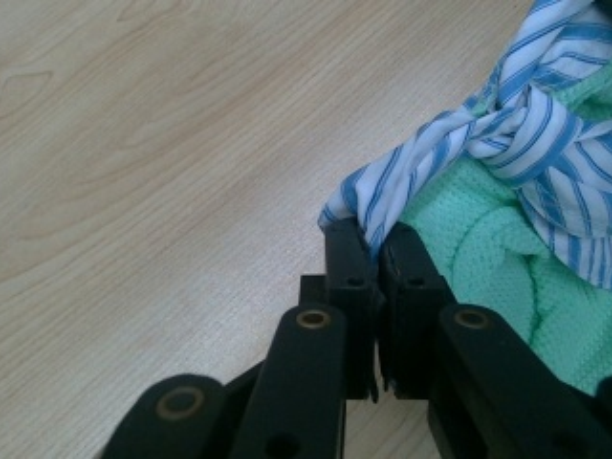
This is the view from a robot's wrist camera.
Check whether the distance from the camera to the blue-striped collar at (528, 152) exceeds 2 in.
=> yes
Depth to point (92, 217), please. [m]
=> 0.172 m
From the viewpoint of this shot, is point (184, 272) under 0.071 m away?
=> no
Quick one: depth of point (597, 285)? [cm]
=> 11.9 cm
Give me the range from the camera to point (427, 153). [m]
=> 0.090 m
